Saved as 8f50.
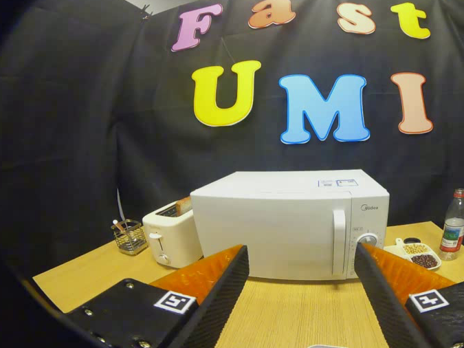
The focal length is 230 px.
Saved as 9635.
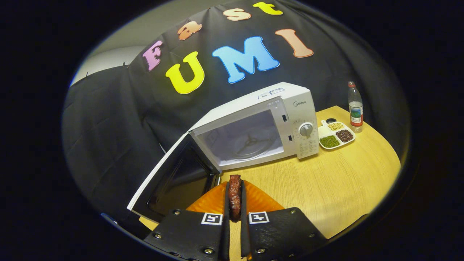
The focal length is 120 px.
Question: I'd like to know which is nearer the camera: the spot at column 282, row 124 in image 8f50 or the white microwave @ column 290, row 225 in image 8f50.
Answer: the white microwave @ column 290, row 225 in image 8f50

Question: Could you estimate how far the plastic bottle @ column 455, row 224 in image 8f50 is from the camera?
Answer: roughly 28.6 centimeters

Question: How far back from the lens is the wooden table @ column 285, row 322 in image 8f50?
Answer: roughly 30.0 centimeters

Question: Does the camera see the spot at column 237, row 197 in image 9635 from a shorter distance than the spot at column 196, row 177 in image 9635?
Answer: yes

